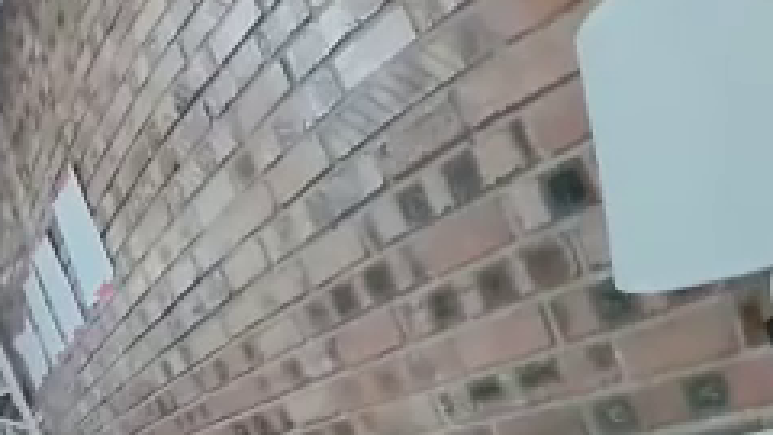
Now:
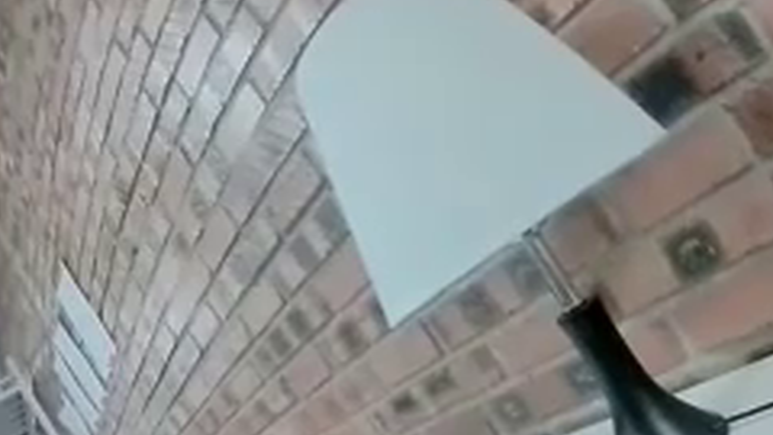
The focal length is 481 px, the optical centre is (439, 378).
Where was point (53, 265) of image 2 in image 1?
[57, 171]
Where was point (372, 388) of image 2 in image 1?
[447, 367]
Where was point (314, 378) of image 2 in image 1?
[376, 345]
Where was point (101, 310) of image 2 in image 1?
[106, 230]
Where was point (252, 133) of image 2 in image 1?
[388, 62]
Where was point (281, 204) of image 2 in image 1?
[402, 146]
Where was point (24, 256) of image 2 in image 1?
[21, 157]
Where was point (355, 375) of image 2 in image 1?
[432, 350]
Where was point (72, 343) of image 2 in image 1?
[56, 262]
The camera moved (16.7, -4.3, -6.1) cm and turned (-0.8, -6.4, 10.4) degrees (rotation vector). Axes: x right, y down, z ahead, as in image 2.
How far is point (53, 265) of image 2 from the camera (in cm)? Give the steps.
In image 1: (57, 171)
Lens distortion: too large to triangulate
Estimated depth ≈ 113.1 cm
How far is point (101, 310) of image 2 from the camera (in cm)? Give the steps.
In image 1: (106, 230)
Lens distortion: too large to triangulate
Estimated depth ≈ 106.1 cm
